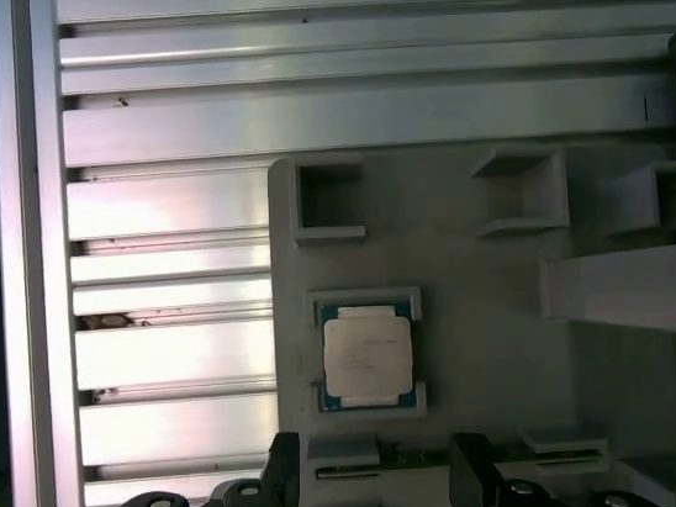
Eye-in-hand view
The cpu at <369, 353> lies at roughly 0.239 meters from the camera.
By my estimate, the spot at <529, 120> is 0.268 meters from the camera.
The cpu at <369, 353> and the tray at <484, 331> are 0.064 meters apart.
Relative to the camera, the tray at <484, 331> sits at a depth of 0.254 meters.
The spot at <99, 473> appears at a camera distance of 0.258 meters.
The actual distance between the spot at <99, 473> and the spot at <52, 426> is close to 0.035 meters.
Seen from the camera, the spot at <52, 426> lies at a depth of 0.257 meters.
